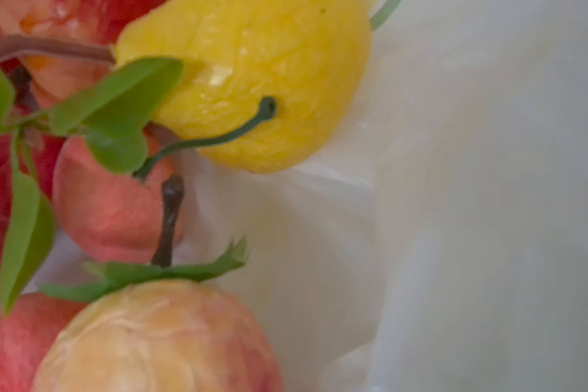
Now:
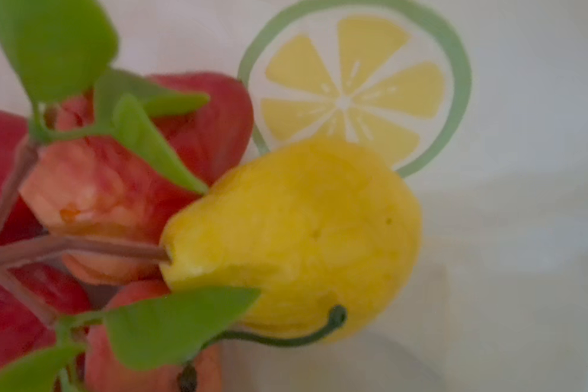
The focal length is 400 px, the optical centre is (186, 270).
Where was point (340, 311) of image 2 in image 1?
[269, 101]
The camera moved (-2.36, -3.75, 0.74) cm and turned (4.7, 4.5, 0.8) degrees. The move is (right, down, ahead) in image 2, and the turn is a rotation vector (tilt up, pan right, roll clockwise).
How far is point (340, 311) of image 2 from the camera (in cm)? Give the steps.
Match in image 1: (269, 101)
Lens distortion: small, but non-square pixels can throw off triangulation
Depth ≈ 9.2 cm
